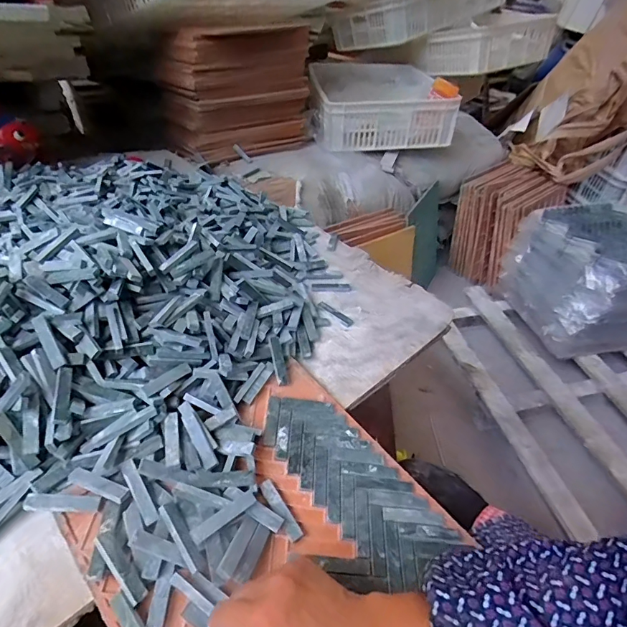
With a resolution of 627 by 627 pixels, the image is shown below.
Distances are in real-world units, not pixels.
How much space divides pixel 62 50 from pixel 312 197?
23.76 inches

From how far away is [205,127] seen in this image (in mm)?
1008

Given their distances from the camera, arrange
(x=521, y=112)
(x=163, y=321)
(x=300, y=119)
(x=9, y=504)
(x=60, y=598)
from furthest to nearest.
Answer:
(x=521, y=112)
(x=300, y=119)
(x=163, y=321)
(x=9, y=504)
(x=60, y=598)

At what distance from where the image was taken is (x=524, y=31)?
1716 mm

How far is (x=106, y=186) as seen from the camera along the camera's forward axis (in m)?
0.740

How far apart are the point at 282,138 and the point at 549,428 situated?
3.342ft

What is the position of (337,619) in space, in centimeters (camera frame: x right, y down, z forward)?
(1.7, 21.2, 29.2)

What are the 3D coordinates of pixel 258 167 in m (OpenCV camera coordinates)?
(-0.146, -0.389, 1.126)

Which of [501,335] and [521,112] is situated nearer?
[501,335]

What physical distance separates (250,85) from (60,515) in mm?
955

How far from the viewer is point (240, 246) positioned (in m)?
0.631

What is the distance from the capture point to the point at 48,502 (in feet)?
1.261

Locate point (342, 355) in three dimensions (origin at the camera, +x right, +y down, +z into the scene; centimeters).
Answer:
(4.0, 5.7, 57.7)

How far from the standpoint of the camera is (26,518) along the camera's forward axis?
0.390 metres

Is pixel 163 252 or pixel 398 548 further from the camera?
pixel 163 252

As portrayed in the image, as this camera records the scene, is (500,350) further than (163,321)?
Yes

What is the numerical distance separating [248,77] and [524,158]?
4.160 feet

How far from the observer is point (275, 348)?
20.70 inches

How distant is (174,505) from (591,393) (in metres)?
1.109

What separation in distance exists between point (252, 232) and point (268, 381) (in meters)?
0.265

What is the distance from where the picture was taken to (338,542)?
1.333 feet

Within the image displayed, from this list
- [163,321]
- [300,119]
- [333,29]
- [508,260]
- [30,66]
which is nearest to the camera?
[163,321]

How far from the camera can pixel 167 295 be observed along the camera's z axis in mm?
530
